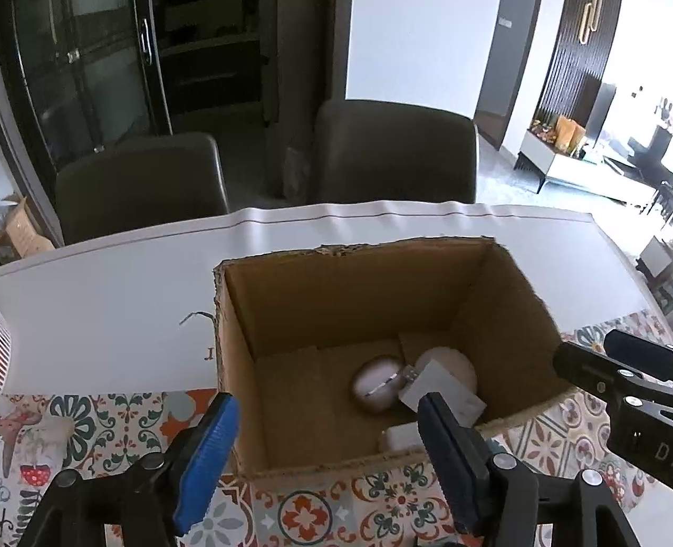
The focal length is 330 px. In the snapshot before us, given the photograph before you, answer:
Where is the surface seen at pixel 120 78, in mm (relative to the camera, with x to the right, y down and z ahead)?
(-918, -898, 994)

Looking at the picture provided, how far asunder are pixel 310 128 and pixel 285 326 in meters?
1.382

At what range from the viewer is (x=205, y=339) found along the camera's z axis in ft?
1.158

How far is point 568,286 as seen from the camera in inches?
18.02

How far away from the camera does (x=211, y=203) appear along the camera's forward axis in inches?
20.75

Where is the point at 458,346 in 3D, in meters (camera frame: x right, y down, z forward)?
(0.140, 0.080, 0.345)

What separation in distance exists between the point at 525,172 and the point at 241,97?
2674 millimetres

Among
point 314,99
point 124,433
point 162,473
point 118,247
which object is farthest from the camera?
point 314,99

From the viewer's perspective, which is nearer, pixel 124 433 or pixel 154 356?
pixel 124 433

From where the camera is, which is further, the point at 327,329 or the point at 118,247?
the point at 118,247

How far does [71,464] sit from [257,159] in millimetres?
2122

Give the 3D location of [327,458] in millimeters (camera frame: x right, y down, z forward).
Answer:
(-7, 169, 265)

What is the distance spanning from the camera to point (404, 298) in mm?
298

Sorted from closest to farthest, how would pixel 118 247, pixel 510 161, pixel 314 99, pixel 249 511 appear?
1. pixel 249 511
2. pixel 118 247
3. pixel 314 99
4. pixel 510 161

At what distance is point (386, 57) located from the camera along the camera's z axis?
1057 millimetres

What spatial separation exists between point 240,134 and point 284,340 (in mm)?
2489

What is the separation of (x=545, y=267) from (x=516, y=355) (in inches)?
12.63

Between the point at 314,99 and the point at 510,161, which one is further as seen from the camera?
the point at 510,161

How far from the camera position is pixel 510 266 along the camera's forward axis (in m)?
0.250

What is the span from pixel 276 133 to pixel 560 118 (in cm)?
213.5

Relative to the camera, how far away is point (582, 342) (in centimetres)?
38.1

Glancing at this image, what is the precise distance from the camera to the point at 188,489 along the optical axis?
65mm

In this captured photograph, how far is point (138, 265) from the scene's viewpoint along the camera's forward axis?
42.9 centimetres
